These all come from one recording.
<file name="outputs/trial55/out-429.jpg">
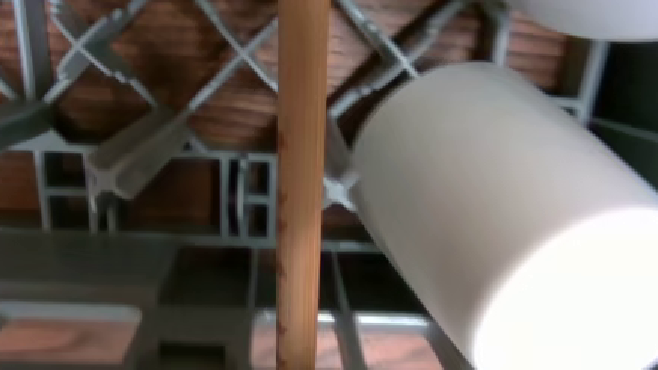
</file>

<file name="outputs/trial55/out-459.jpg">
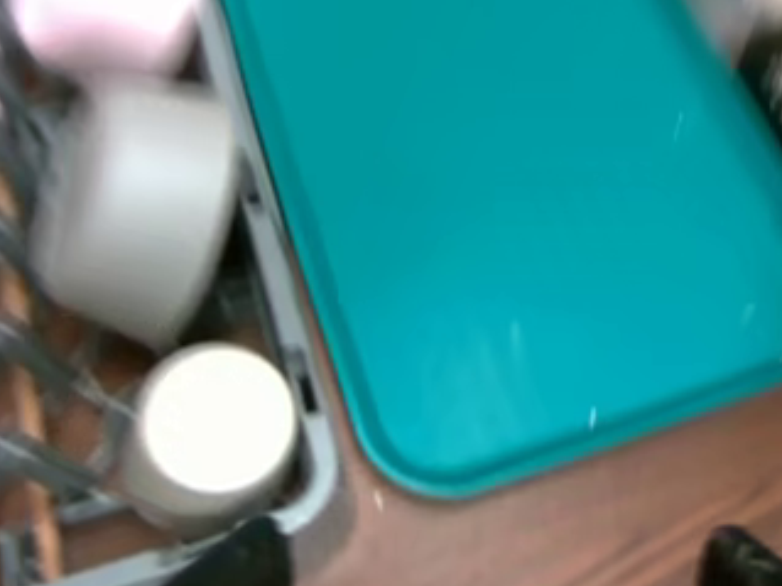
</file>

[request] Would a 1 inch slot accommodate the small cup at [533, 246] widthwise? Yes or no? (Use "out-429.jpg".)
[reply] No
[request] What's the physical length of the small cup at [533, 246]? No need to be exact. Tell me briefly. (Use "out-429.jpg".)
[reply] About 4 inches.
